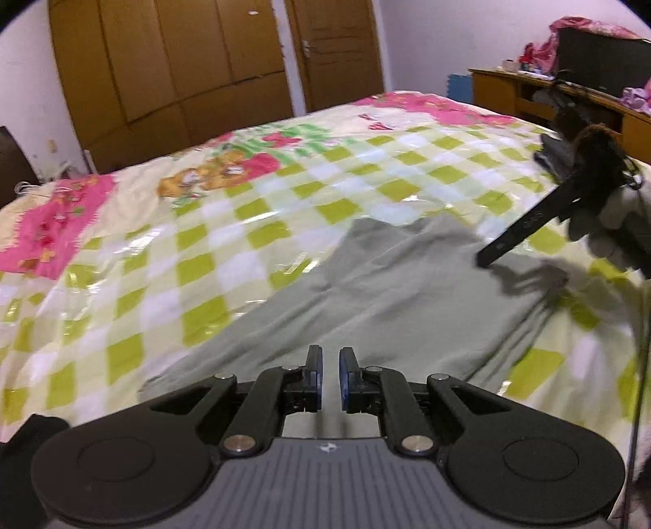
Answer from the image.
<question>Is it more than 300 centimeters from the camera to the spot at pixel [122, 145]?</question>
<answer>no</answer>
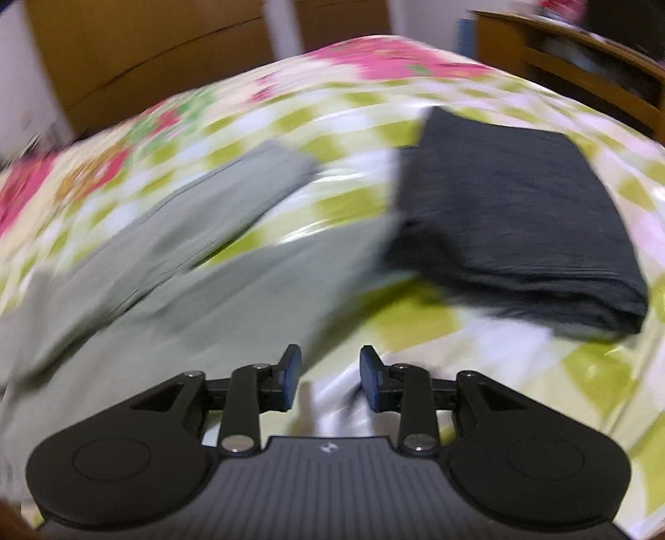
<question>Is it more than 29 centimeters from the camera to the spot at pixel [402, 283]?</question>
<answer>no</answer>
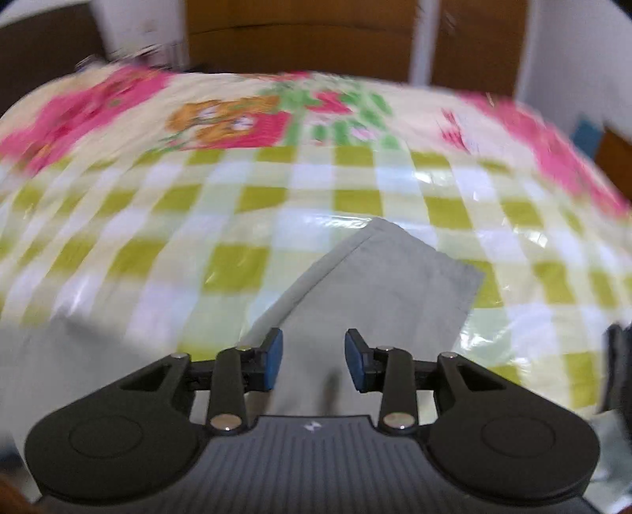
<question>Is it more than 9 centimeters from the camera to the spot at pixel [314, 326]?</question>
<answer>yes</answer>
